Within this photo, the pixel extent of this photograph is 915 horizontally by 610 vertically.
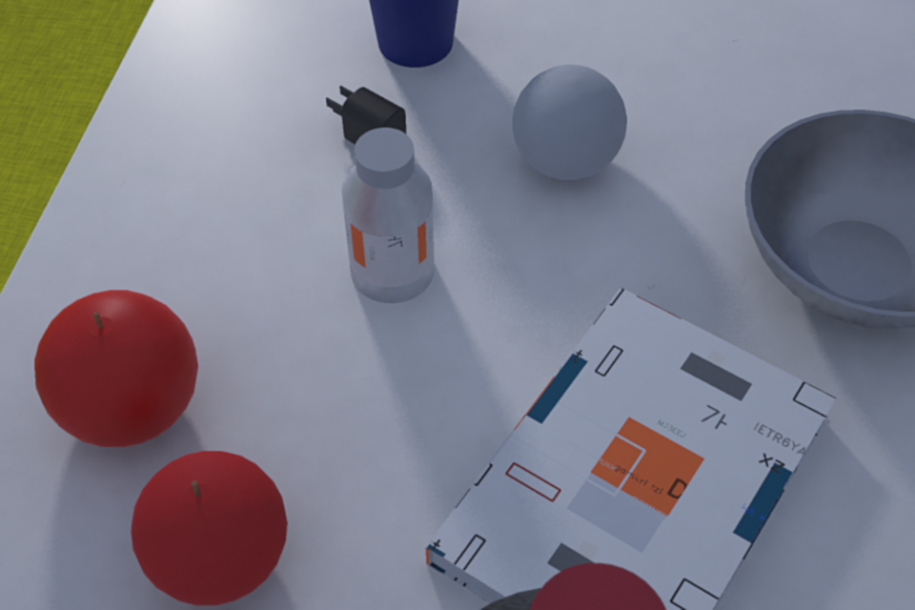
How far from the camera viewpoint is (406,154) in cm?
62.9

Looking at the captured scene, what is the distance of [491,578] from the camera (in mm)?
580

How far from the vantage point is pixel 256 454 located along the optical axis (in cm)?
64.0

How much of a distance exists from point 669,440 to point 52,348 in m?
0.302

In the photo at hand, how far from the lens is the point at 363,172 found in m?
0.629

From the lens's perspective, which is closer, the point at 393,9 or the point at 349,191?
the point at 349,191

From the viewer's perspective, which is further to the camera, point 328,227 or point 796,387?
point 328,227

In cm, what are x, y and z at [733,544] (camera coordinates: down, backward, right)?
(11.2, -58.9, 12.9)

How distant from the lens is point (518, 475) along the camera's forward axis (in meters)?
0.611

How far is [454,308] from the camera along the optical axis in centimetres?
69.5

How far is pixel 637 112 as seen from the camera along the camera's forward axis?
784 mm

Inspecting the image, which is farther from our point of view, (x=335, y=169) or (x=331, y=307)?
(x=335, y=169)

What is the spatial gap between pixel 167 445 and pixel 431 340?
0.490 feet

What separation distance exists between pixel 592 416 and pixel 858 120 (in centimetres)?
24.3

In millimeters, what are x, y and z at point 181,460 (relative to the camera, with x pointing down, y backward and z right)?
(71, -572, -126)

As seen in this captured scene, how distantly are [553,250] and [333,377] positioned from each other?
14.9cm

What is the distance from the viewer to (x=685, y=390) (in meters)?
0.640
